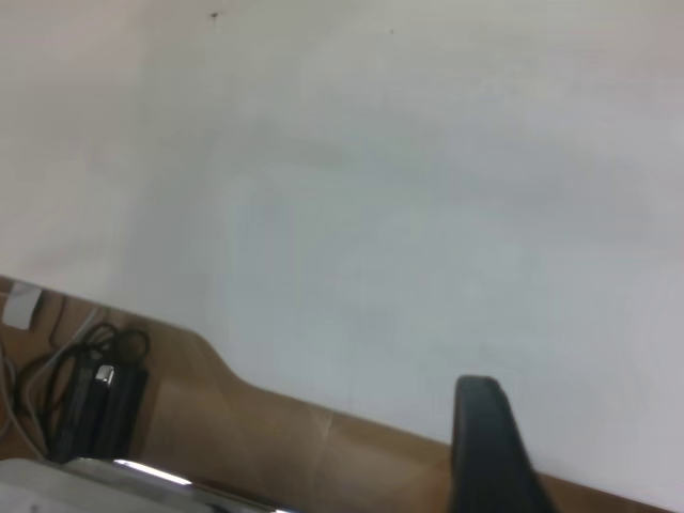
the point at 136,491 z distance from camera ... 795 millimeters.
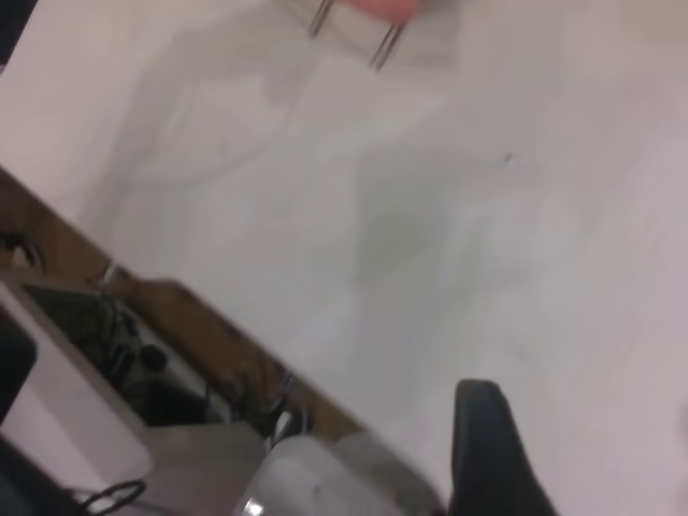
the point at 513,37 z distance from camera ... 508 millimeters.
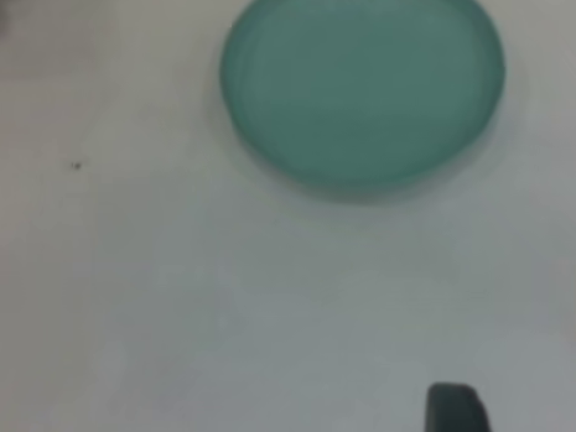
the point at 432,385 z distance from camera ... 445 millimeters.
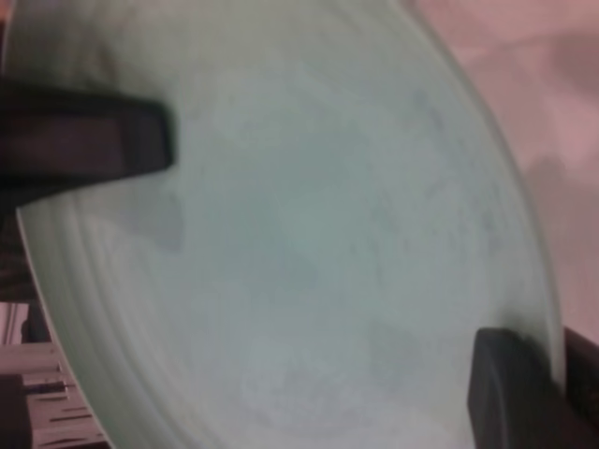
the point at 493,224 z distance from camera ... 118 millimeters.
